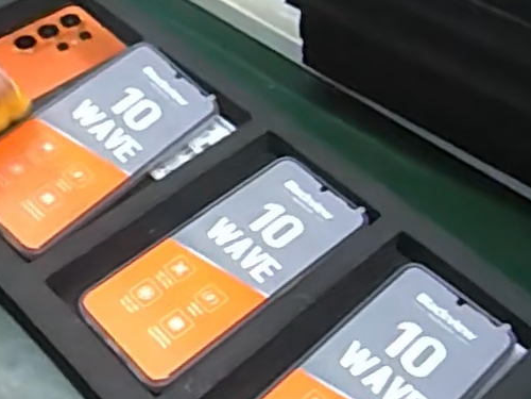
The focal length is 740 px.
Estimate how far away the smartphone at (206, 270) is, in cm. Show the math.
Opposite edges: (111, 348), (320, 180)
Real size parallel to the image plane ~ 16.1 cm
Size in the image = sqrt((320 - 111)**2 + (348 - 180)**2) = 268 px
Depth = focal length * real size / size in the image = 740 * 16.1 / 268 = 44.5 cm
